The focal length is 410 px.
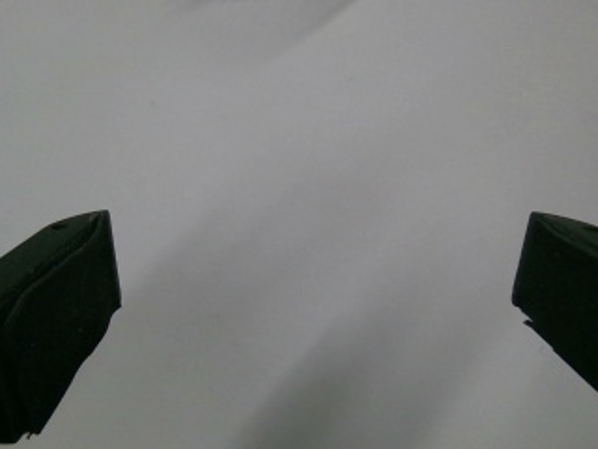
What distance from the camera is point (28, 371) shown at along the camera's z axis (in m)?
0.063

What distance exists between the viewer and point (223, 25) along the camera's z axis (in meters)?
0.253

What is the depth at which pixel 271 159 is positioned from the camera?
0.203m

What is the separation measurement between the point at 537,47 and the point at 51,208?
0.283m

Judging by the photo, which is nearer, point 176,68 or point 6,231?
point 6,231

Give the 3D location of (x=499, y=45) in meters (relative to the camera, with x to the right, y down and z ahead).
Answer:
(0.120, -0.107, 0.244)

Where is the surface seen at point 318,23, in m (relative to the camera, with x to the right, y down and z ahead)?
(0.012, -0.126, 0.254)

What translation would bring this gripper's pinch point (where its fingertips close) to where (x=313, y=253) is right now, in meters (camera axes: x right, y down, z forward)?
(-0.001, 0.011, 0.067)

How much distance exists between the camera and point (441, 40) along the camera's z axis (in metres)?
0.247

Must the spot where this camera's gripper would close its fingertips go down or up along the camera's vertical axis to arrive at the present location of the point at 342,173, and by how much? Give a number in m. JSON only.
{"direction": "up", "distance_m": 0.027}

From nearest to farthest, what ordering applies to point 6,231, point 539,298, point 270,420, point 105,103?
point 539,298 < point 270,420 < point 6,231 < point 105,103

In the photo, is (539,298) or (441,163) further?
(441,163)

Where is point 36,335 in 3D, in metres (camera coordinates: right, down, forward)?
(-0.043, 0.018, 0.064)

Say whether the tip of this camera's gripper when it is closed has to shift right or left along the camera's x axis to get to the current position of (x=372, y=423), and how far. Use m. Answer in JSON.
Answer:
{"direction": "right", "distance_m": 0.020}

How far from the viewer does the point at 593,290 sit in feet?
0.242

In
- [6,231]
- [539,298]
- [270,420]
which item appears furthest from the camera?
[6,231]

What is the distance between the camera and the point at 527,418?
0.148 meters

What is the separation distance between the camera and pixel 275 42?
0.805ft

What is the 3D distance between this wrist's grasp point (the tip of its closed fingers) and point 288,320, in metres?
0.065

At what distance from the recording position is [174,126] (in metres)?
0.213

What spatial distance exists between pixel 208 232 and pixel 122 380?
0.069 m

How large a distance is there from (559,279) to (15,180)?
8.90 inches

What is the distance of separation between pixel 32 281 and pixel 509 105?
23.4 centimetres

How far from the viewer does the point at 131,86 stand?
8.94 inches

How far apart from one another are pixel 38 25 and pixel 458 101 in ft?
0.863

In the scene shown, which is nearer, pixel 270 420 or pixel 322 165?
pixel 270 420

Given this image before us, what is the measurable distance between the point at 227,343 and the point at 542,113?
0.200 m
